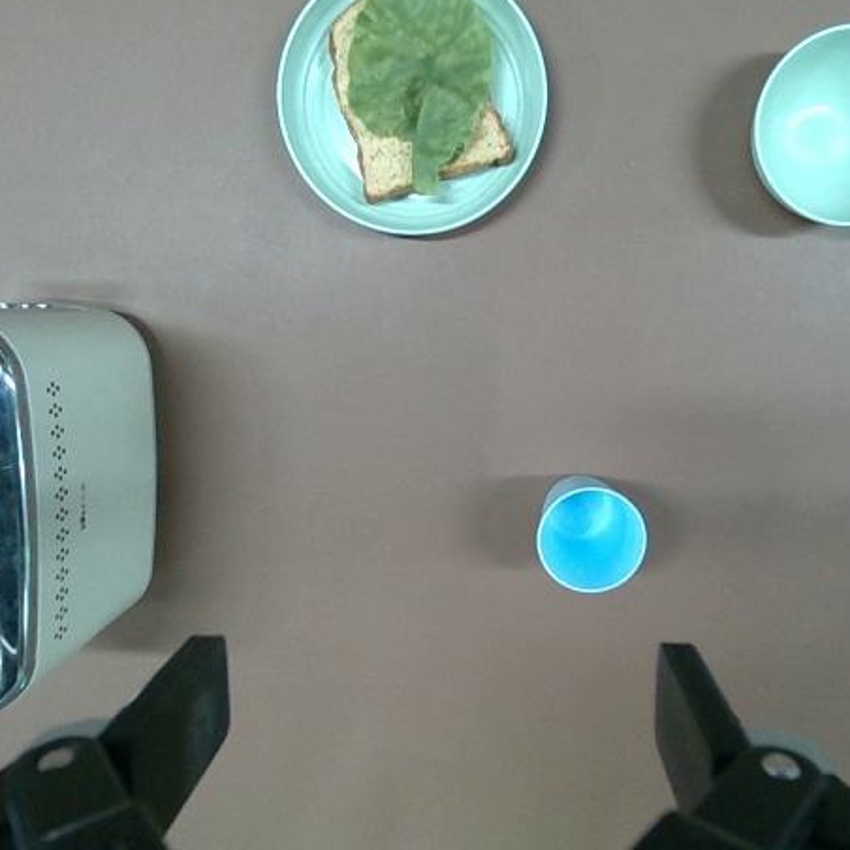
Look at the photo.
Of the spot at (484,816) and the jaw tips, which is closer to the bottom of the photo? The spot at (484,816).
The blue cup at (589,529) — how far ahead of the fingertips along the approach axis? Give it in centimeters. Approx. 41.9 cm.
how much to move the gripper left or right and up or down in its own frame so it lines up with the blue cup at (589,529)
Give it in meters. Right by 0.090 m, down by 0.074 m.
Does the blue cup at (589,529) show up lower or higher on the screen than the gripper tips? Higher.
